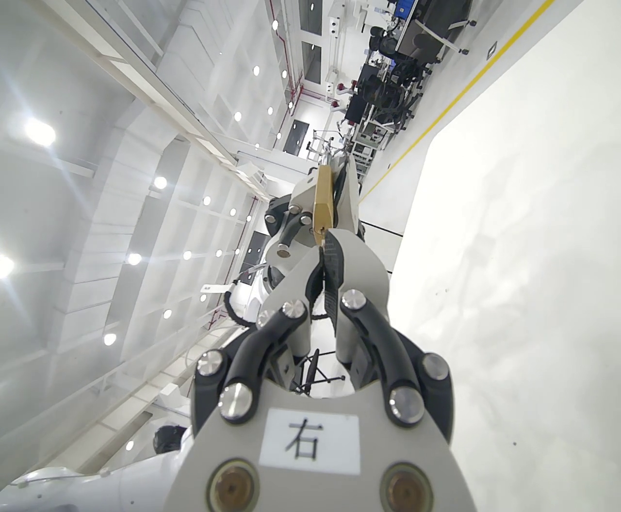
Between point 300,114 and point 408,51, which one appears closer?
point 408,51

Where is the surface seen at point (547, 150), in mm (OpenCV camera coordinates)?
(234, -94, 219)

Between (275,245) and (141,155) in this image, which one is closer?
(275,245)

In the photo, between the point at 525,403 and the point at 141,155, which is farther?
the point at 141,155

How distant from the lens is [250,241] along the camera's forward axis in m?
6.350

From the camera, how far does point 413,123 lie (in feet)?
11.453

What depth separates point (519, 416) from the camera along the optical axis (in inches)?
6.76

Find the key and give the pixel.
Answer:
(319, 237)

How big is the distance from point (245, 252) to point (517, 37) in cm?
609.4

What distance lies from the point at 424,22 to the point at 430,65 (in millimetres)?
1676

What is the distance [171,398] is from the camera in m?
4.278

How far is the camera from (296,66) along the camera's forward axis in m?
5.891

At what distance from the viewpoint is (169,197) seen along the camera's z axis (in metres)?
4.049

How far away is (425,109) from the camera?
3112 millimetres

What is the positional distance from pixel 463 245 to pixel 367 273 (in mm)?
291

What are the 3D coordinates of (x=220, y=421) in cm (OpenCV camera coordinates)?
(-2.4, 4.6, 5.6)

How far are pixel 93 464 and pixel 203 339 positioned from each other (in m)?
3.000

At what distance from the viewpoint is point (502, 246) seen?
24.8 centimetres
